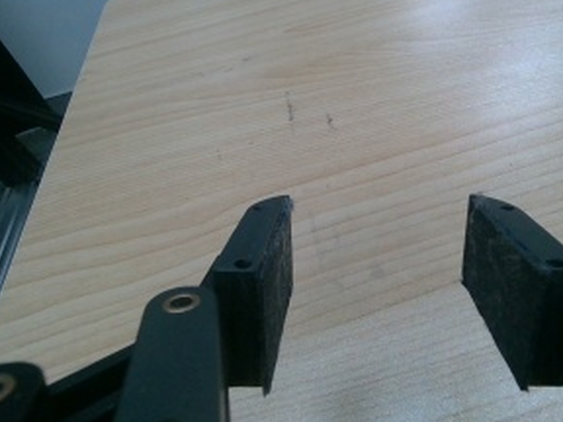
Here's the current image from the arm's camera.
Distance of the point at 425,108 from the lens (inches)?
Approx. 8.8 inches
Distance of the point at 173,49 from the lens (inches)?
Approx. 13.3 inches
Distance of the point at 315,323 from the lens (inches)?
Approx. 6.3 inches
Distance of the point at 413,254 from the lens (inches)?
Approx. 6.6 inches
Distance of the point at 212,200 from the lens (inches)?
Approx. 8.6 inches
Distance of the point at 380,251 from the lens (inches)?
Approx. 6.8 inches
